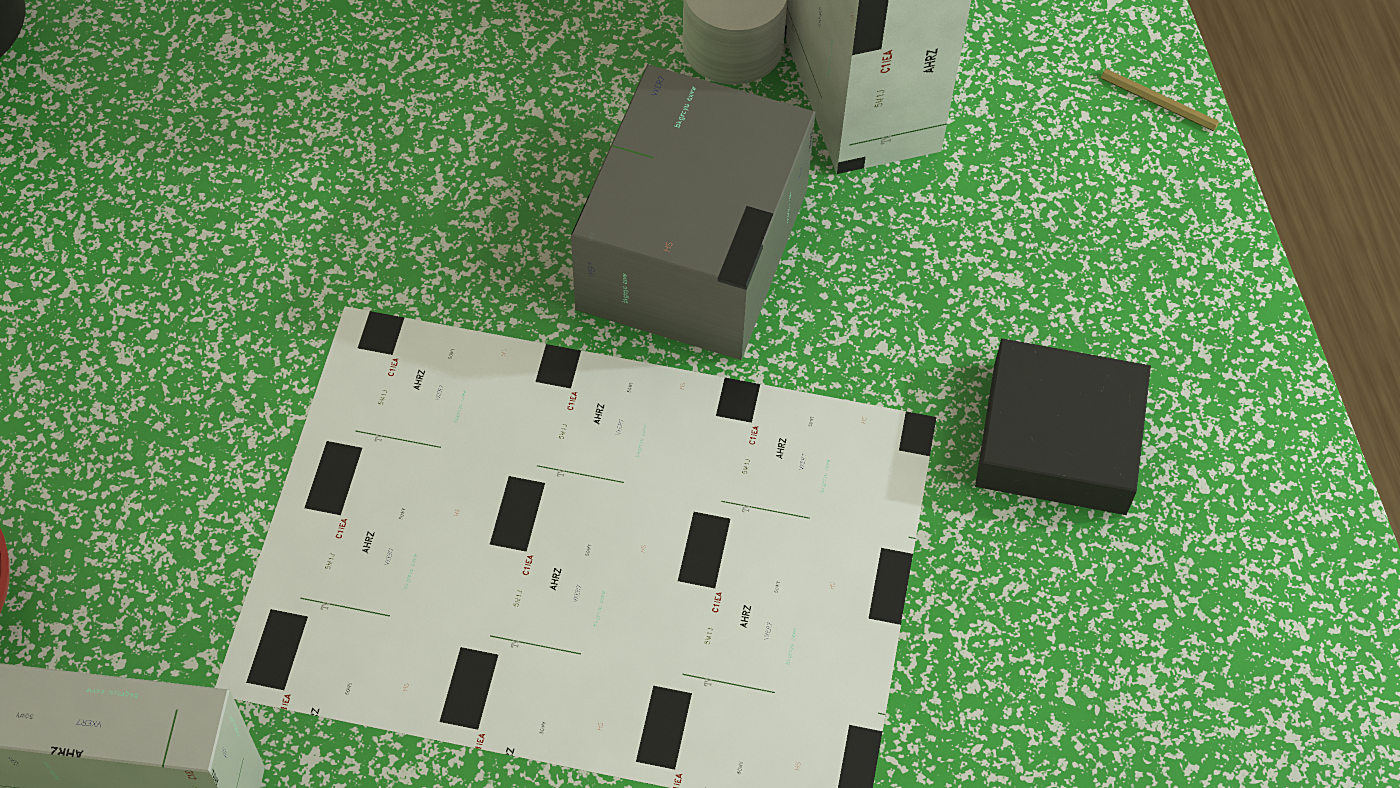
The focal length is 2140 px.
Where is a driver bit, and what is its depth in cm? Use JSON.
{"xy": [1160, 100], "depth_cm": 113.1}
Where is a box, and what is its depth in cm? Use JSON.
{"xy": [692, 211], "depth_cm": 101.4}
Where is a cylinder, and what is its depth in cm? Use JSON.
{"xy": [733, 38], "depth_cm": 110.4}
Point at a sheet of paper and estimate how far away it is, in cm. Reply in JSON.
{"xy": [587, 561], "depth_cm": 99.7}
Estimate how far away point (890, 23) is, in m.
1.011
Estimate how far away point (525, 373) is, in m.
1.047
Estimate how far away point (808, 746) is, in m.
0.954
